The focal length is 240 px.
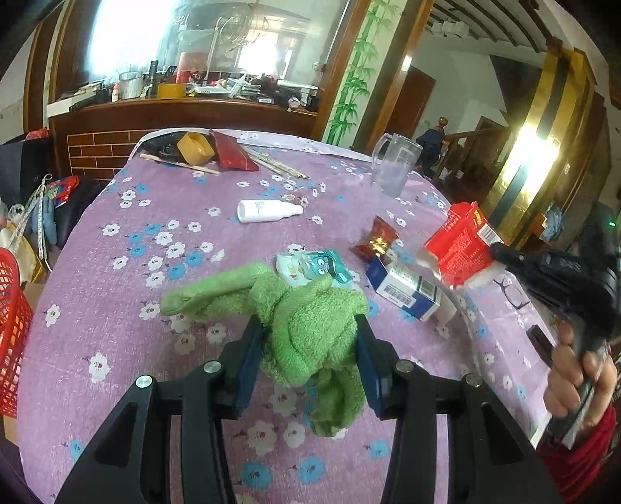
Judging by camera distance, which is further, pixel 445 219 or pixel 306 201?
pixel 445 219

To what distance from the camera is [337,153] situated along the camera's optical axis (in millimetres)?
661

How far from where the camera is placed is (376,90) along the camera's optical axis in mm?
832

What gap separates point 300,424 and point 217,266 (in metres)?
0.177

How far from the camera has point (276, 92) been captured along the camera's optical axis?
70.4 cm

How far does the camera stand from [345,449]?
142 millimetres

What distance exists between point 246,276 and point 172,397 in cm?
7.9

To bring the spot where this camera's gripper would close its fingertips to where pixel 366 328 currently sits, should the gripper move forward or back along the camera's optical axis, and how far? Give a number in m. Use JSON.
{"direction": "back", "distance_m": 0.027}

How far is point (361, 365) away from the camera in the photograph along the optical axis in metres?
0.093

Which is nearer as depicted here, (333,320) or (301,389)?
(333,320)

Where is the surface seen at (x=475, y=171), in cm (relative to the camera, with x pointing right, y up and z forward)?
(237.3, 125.3, 262.5)

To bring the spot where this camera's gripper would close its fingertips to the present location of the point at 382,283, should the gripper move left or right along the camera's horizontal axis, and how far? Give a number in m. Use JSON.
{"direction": "right", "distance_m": 0.088}

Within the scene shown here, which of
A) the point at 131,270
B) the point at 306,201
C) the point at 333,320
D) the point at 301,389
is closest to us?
the point at 333,320

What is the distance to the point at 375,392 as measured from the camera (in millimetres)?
68

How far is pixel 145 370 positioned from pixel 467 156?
3.857 metres

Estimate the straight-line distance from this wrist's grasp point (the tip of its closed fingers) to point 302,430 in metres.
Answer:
0.098

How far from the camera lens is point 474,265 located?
0.217 m

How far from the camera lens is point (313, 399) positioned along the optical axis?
171 millimetres

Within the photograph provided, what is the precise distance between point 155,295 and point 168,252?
6.1cm

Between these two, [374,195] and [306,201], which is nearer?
[306,201]

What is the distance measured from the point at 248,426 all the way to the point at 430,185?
81.0 centimetres

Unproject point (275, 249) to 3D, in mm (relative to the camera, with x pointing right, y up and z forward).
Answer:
(-41, 13, 293)

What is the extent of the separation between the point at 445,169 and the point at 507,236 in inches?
78.80

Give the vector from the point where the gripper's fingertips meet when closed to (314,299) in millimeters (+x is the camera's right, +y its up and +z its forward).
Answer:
(3, 15, -13)

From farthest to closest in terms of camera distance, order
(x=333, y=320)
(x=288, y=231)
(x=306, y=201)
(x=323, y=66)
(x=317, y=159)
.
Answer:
(x=323, y=66) → (x=317, y=159) → (x=306, y=201) → (x=288, y=231) → (x=333, y=320)

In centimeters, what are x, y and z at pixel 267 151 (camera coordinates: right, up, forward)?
(-10.4, 27.5, 55.5)

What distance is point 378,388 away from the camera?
68 mm
